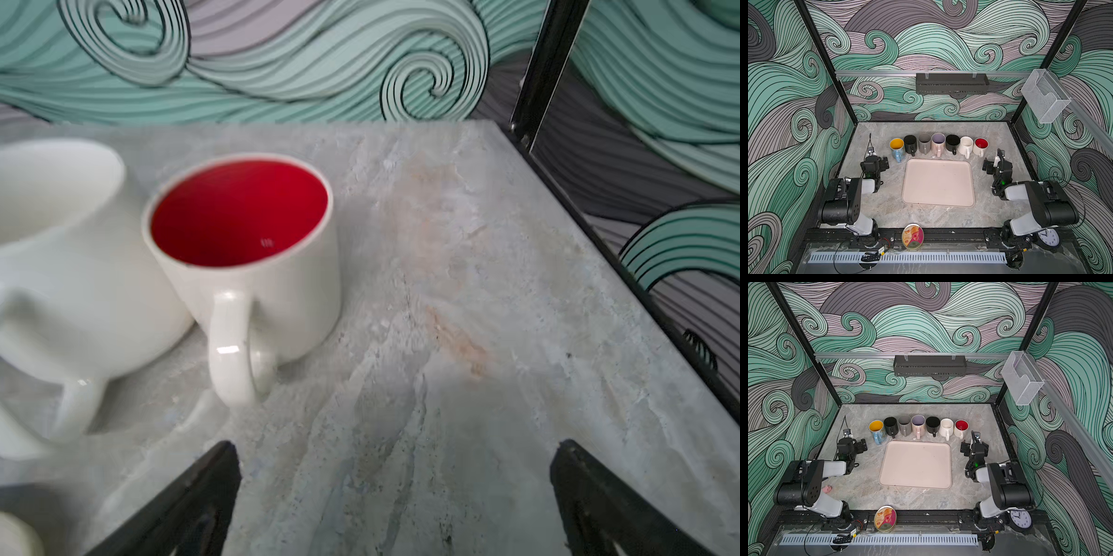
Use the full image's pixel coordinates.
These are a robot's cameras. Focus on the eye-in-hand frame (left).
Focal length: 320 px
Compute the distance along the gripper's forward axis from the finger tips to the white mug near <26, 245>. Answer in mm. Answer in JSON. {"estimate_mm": 51}
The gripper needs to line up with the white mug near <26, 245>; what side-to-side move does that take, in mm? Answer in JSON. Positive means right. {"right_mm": -141}
